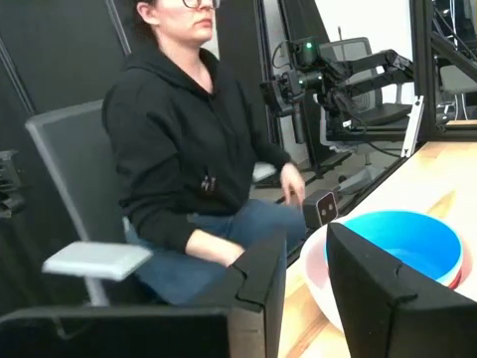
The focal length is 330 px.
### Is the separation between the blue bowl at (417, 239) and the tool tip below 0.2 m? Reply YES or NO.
NO

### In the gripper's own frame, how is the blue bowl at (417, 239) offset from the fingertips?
right by 0.130 m; down by 0.116 m; forward by 0.193 m

